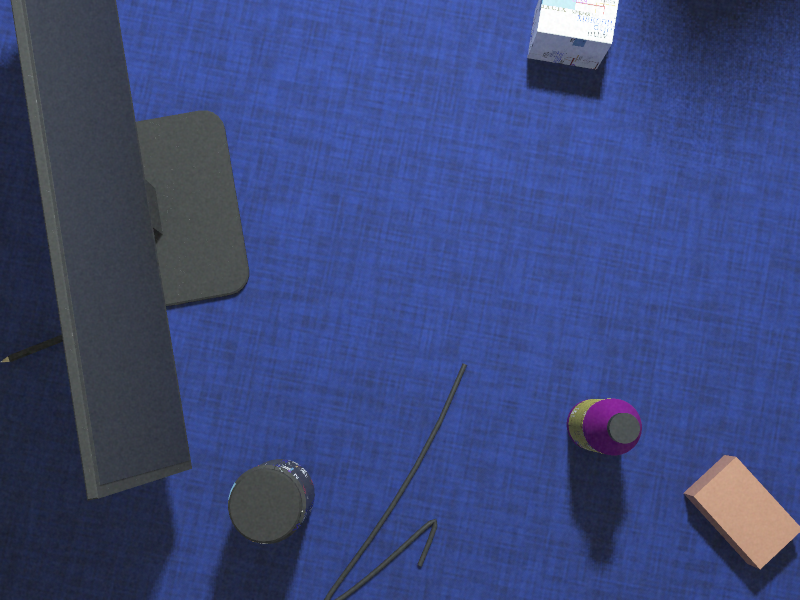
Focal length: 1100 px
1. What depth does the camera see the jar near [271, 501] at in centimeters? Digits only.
111
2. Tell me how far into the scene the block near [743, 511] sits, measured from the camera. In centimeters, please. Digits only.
121
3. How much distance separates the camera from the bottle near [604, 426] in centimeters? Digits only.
111
